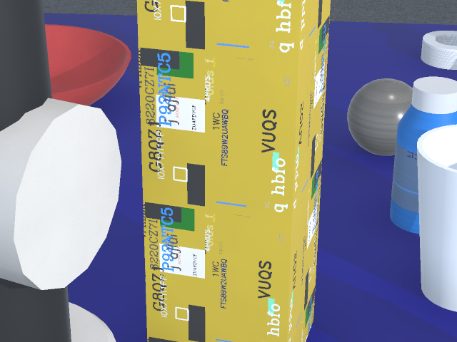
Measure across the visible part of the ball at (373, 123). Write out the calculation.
Real span ≈ 5.4 cm
Opposite edges: (365, 149), (388, 78)
Apparent span = √((388 - 365)² + (149 - 78)²) = 75 px
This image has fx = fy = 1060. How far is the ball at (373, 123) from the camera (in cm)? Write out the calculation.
Distance from the camera = focal length · real span / apparent span = 1060 · 5.4 / 75 = 76.3 cm
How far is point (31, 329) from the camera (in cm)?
46.7
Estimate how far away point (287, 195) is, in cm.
47.5
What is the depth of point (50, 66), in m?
0.910
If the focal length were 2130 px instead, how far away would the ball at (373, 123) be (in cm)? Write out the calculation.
Distance from the camera = focal length · real span / apparent span = 2130 · 5.4 / 75 = 153.4 cm
